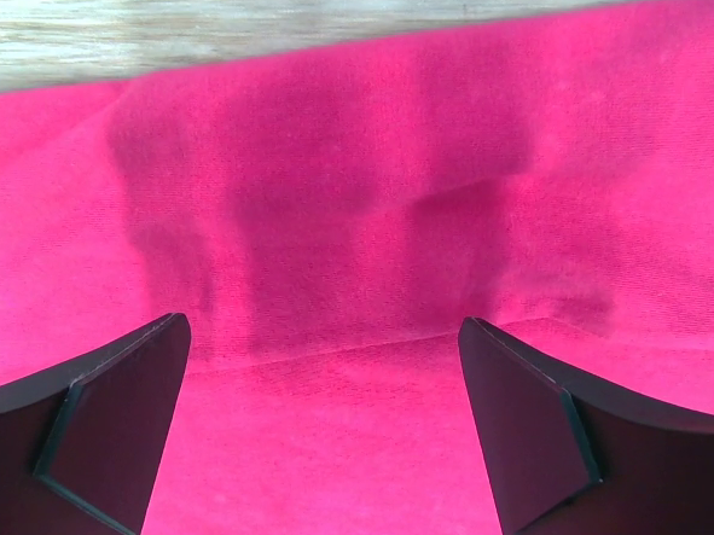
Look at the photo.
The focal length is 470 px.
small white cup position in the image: Not in view
